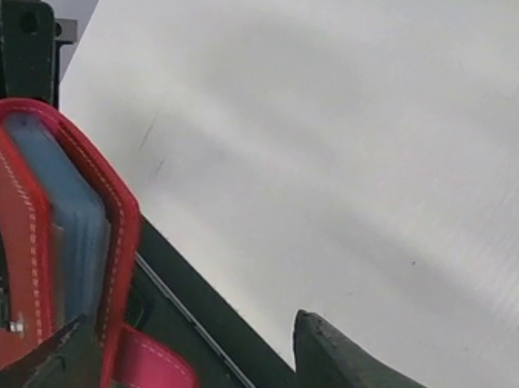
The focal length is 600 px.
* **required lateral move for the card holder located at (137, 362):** left
